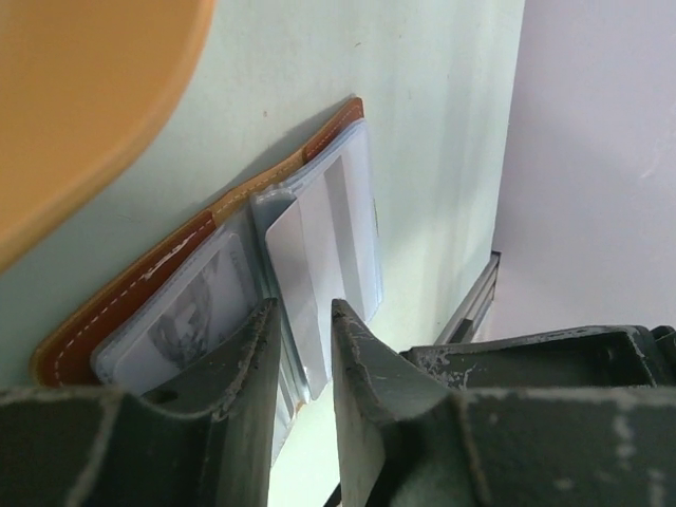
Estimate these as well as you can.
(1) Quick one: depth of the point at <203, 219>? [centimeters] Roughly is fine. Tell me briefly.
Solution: In this image, the depth of the point at <203, 219> is roughly 12 cm.
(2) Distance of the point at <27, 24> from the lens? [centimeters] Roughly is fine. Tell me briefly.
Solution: Looking through the camera, the point at <27, 24> is about 6 cm away.
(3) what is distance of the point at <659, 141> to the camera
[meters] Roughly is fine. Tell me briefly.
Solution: From the lens, the point at <659, 141> is about 0.58 m away.
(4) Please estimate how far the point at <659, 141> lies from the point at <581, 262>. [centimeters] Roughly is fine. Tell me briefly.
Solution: The 3D distance between the point at <659, 141> and the point at <581, 262> comes to 18 cm.
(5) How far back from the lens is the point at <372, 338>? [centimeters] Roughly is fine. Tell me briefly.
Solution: The z-distance from the camera to the point at <372, 338> is 11 cm.
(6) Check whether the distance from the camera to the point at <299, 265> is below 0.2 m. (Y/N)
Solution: Y
